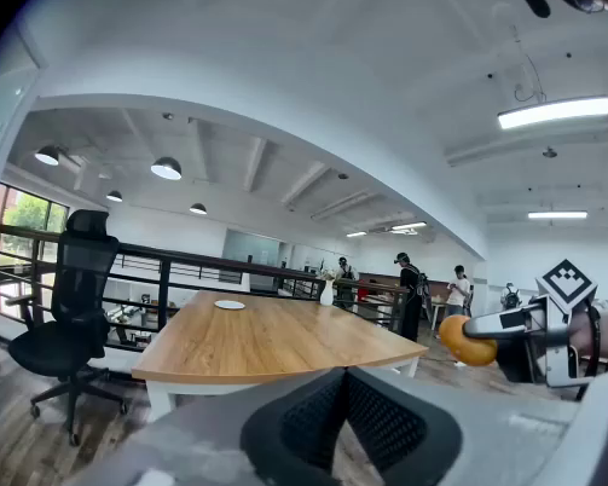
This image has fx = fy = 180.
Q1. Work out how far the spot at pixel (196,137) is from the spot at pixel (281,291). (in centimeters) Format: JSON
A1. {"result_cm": 524}

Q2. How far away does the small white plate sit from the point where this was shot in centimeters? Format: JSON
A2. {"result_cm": 91}

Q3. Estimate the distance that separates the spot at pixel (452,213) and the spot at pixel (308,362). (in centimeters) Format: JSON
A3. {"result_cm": 360}

